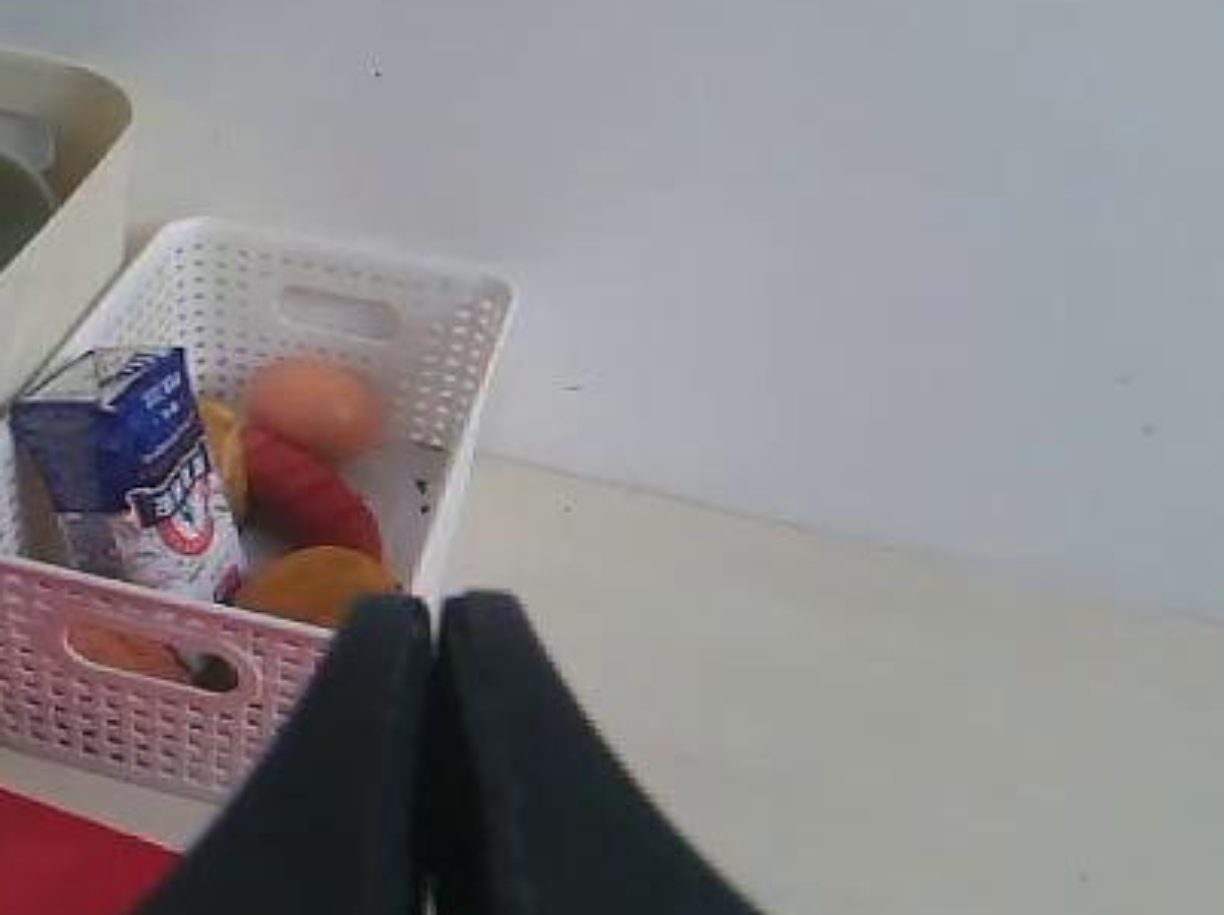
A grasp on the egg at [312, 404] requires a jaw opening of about 0.036 m.
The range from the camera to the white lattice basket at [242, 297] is 0.629 m.
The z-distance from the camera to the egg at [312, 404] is 0.608 m.
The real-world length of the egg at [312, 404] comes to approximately 0.057 m.
